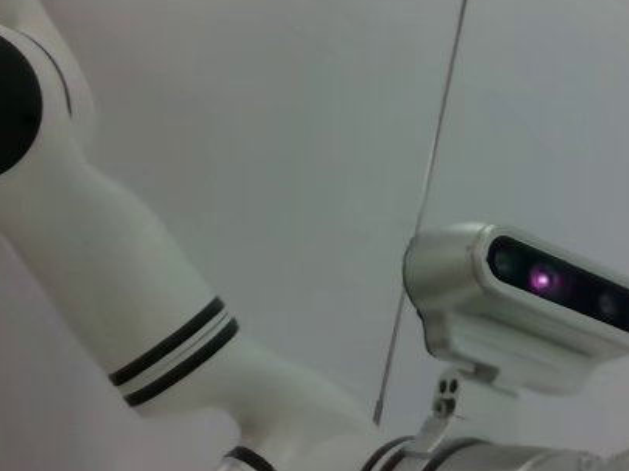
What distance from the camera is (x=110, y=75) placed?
2.280ft

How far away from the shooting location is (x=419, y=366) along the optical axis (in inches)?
27.49

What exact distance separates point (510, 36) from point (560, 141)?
89 millimetres

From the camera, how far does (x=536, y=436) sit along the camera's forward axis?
2.330 feet

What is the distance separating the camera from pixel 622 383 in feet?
2.343

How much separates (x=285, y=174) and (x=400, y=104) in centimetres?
10.2

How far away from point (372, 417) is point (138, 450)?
0.170 metres

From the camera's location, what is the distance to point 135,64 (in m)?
0.696

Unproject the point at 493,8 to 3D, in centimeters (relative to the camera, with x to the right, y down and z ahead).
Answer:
(13.6, -17.3, 71.1)

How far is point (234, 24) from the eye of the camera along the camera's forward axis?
0.700 metres

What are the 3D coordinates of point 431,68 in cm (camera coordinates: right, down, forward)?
(8.9, -12.6, 70.7)

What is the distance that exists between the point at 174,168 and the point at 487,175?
0.234 meters

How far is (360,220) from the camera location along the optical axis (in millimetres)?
701

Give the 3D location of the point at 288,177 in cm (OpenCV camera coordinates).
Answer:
(-1.9, -4.3, 69.8)

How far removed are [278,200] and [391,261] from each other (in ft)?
0.315

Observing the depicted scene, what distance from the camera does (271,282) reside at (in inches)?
27.38

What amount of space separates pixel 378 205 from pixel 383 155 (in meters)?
0.038

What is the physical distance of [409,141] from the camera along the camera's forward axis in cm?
70.4
